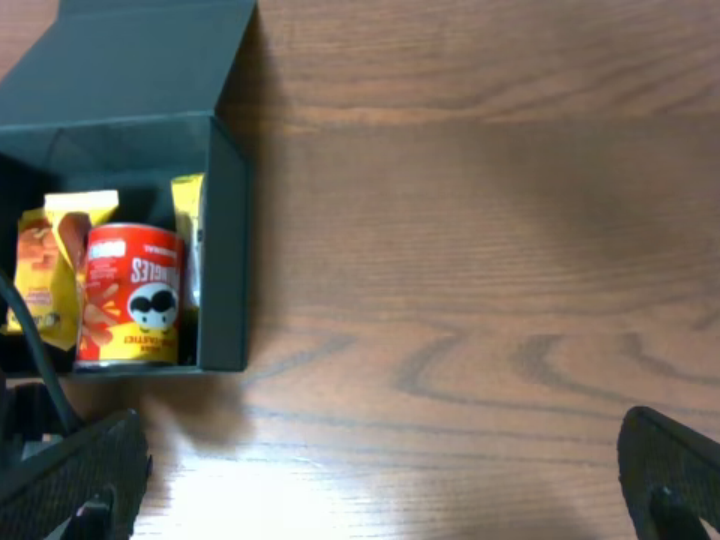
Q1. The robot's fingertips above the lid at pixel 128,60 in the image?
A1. no

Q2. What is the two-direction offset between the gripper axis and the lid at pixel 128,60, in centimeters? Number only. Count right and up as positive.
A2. (-20, 6)

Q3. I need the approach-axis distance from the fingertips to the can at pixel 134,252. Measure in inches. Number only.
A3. 10

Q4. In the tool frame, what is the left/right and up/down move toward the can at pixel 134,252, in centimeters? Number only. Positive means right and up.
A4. (-17, -6)

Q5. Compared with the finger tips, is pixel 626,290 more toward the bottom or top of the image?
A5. top

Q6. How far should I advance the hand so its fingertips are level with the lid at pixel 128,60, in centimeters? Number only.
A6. 35

